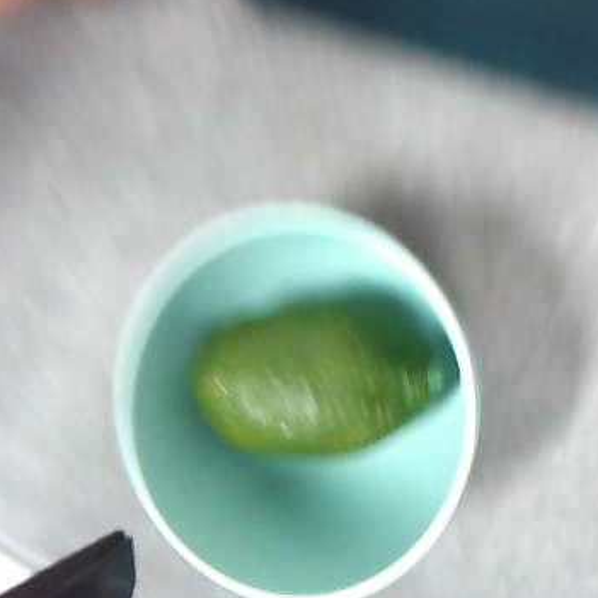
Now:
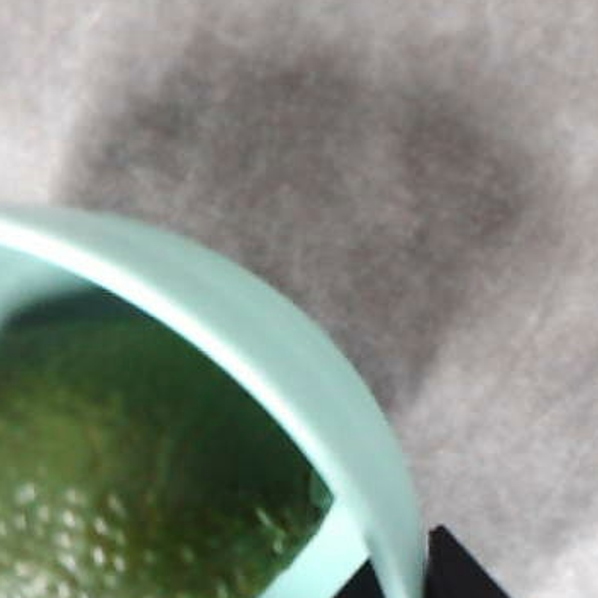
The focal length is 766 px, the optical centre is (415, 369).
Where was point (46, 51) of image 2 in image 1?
[309, 206]
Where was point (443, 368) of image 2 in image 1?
[500, 345]
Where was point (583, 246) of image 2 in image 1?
[567, 274]
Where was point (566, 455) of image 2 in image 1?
[566, 387]
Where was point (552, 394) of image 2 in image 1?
[557, 353]
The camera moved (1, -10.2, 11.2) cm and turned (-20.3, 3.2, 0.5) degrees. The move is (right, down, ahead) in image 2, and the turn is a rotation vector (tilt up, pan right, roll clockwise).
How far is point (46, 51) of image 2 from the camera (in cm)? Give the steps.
In image 1: (309, 206)
Lens distortion: small
With the camera's turn undone = (309, 206) rotated by (20.3, -3.2, -0.5) degrees = (241, -118)
Parallax in x = 241 − 46 = 195 px
Pixels from centre = 241 − 415 = -174 px
Depth = (focal length × move right − pixels from centre × move ahead) ÷ parallax = (766 × 1 − (-174) × 11.2) ÷ 195 = (766 − (-1948.8)) ÷ 195 = 2714.8 ÷ 195 = 13.9 cm
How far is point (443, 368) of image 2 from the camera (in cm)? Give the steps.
In image 1: (500, 345)
Lens distortion: small
With the camera's turn undone = (500, 345) rotated by (20.3, -3.2, -0.5) degrees = (460, 58)
Parallax in y = 58 − 368 = -310 px
Pixels from centre = 58 − 369 = -311 px
Depth = (focal length × move down − pixels from centre × move ahead) ÷ parallax = (766 × (-10.2) − (-311) × 11.2) ÷ (-310) = (-7813.2 − (-3483.2)) ÷ (-310) = -4330 ÷ (-310) = 14.0 cm
